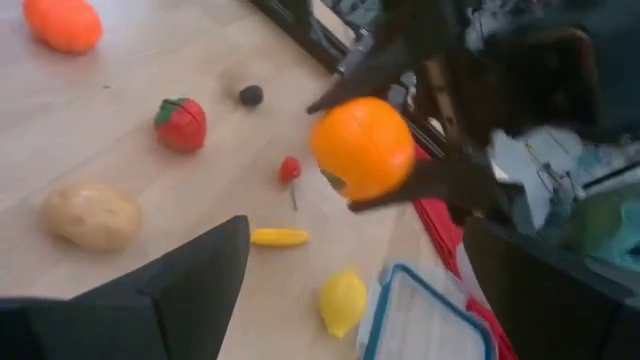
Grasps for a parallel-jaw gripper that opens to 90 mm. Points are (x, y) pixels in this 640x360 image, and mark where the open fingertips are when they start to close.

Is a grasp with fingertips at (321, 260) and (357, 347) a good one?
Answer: Yes

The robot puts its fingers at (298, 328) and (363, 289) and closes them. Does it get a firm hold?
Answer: Yes

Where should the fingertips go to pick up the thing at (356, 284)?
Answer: [[324, 258], [354, 352]]

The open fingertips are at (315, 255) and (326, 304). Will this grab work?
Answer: No

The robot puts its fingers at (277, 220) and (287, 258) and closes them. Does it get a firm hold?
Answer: Yes

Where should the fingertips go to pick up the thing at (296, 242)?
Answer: [[278, 222], [286, 258]]

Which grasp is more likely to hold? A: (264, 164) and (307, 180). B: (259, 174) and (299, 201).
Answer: A

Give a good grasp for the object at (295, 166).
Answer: [[271, 159], [300, 187]]

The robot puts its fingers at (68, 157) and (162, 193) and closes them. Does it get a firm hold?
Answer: No

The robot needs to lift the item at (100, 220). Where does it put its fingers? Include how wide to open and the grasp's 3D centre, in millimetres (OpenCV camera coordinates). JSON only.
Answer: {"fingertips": [[68, 262], [118, 188]], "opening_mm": 62, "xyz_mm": [-156, 30, 225]}

